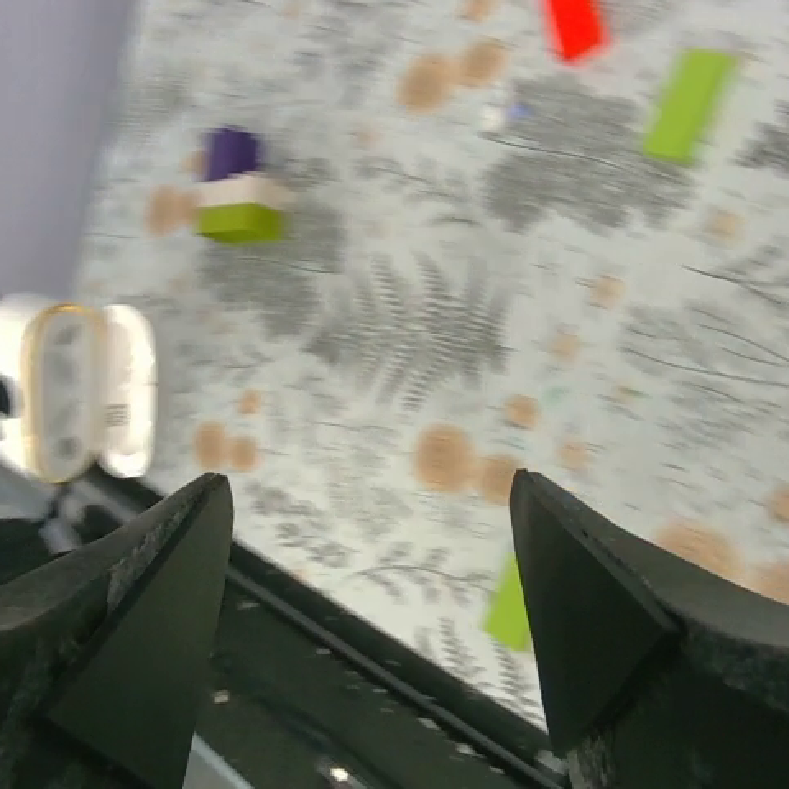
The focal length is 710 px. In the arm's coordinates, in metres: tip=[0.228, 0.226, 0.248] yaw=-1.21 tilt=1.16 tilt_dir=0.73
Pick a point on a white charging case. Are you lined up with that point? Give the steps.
White charging case: at (68, 352)
Going straight down, the gripper lands at: (703, 497)
Offset right in the image ≈ -0.089 m
Offset up in the image ≈ 0.039 m
Image right, in the arm's axes = (cos(yaw), sin(yaw)) = (cos(-1.21), sin(-1.21)) = (0.353, -0.936)
Image up, in the arm's axes = (-sin(yaw), cos(yaw)) = (0.936, 0.353)
Move = offset right * image right + offset up * image up = -0.089 * (0.353, -0.936) + 0.039 * (0.936, 0.353) = (0.005, 0.097) m
New position = tip + move = (0.228, 0.226) + (0.005, 0.097) = (0.233, 0.323) m
Distance to move = sqrt(0.005^2 + 0.097^2) = 0.097 m
Lined up (within 0.02 m)? 0.097 >= 0.02, so no
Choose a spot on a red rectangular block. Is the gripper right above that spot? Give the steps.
Red rectangular block: at (572, 45)
Going straight down, the gripper lands at: (703, 497)
Offset right in the image ≈ -0.047 m
Offset up in the image ≈ 0.246 m
Image right, in the arm's axes = (cos(yaw), sin(yaw)) = (cos(-1.21), sin(-1.21)) = (0.353, -0.936)
Image up, in the arm's axes = (-sin(yaw), cos(yaw)) = (0.936, 0.353)
Move = offset right * image right + offset up * image up = -0.047 * (0.353, -0.936) + 0.246 * (0.936, 0.353) = (0.214, 0.131) m
New position = tip + move = (0.228, 0.226) + (0.214, 0.131) = (0.442, 0.357) m
Distance to move = sqrt(0.214^2 + 0.131^2) = 0.251 m
Lined up (within 0.02 m)? 0.251 >= 0.02, so no
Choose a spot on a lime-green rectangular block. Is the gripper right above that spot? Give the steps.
Lime-green rectangular block: at (702, 66)
Going straight down, the gripper lands at: (703, 497)
Offset right in the image ≈ 0.017 m
Offset up in the image ≈ 0.207 m
Image right, in the arm's axes = (cos(yaw), sin(yaw)) = (cos(-1.21), sin(-1.21)) = (0.353, -0.936)
Image up, in the arm's axes = (-sin(yaw), cos(yaw)) = (0.936, 0.353)
Move = offset right * image right + offset up * image up = 0.017 * (0.353, -0.936) + 0.207 * (0.936, 0.353) = (0.200, 0.057) m
New position = tip + move = (0.228, 0.226) + (0.200, 0.057) = (0.428, 0.283) m
Distance to move = sqrt(0.200^2 + 0.057^2) = 0.208 m
Lined up (within 0.02 m)? 0.208 >= 0.02, so no
